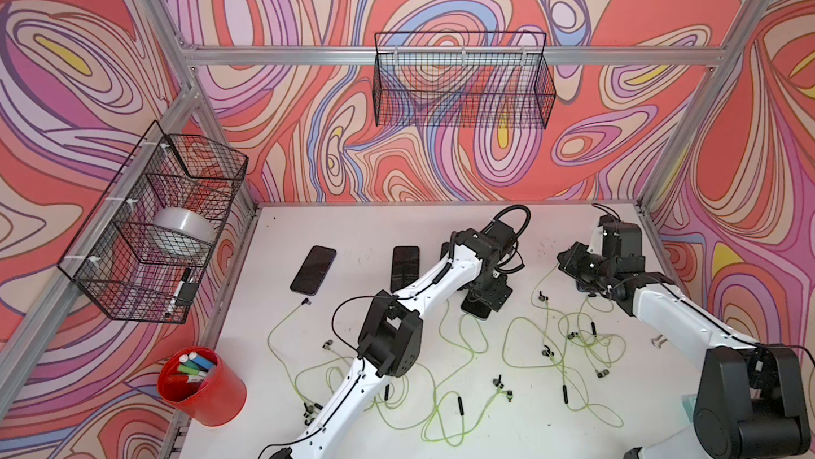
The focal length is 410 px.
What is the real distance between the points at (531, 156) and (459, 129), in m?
0.222
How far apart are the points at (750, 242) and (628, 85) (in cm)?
44.3
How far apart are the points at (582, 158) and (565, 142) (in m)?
0.075
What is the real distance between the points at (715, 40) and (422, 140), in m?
0.694
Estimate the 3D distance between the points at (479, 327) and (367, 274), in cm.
31.6
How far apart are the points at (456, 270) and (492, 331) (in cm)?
30.7
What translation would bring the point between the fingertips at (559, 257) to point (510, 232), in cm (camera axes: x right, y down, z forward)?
-12.1, -5.4, -6.2
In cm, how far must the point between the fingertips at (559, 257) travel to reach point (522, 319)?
17.4
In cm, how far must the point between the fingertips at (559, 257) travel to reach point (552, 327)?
17.4
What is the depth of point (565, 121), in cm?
106.0
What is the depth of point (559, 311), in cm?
100.1
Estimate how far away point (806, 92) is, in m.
0.736
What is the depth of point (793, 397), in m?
0.454
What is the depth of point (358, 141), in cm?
110.6
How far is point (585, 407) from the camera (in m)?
0.863
